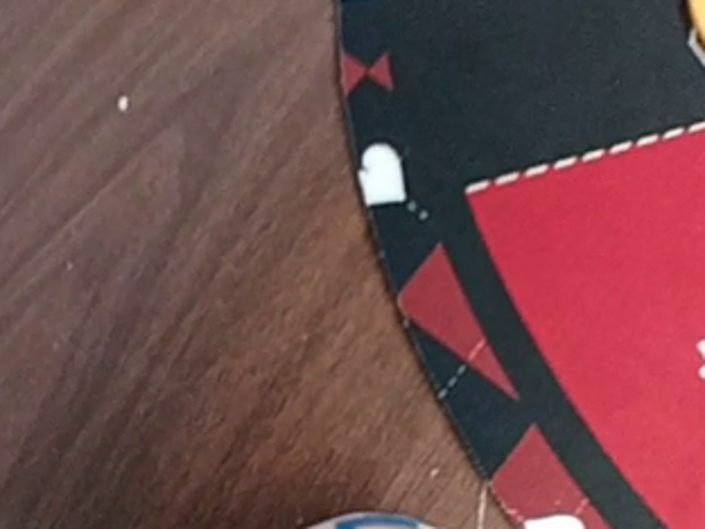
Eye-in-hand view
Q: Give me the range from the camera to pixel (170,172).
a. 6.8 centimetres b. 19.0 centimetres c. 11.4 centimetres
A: b.
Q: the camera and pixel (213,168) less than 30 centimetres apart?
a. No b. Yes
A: b.
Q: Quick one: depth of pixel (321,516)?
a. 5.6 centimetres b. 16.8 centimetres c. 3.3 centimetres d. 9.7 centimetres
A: b.
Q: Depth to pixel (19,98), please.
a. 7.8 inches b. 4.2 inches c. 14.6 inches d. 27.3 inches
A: a.
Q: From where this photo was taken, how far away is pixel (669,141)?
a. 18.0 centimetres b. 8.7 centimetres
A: a.
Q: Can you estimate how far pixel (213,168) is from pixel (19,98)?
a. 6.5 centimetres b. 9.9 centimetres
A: a.
